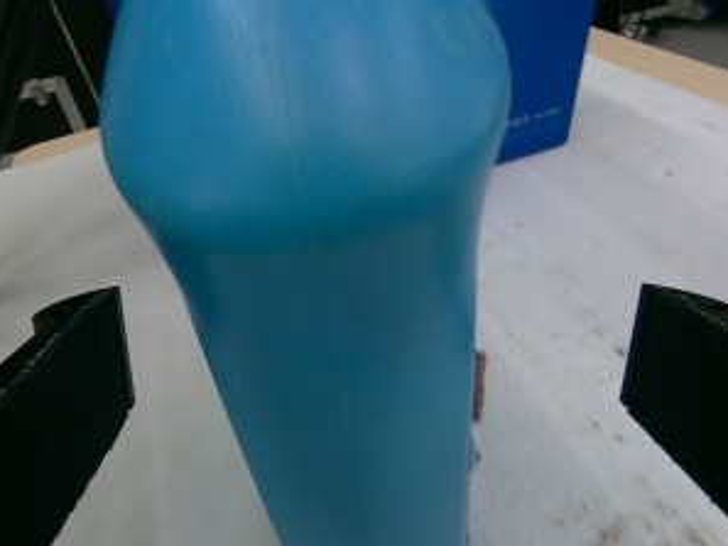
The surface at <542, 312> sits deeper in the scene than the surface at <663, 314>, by 0.156 m.
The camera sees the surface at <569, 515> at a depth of 0.178 m.
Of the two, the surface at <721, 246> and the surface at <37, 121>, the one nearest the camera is the surface at <721, 246>.
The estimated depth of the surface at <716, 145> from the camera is 0.343 m.
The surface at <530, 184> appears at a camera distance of 0.327 m.
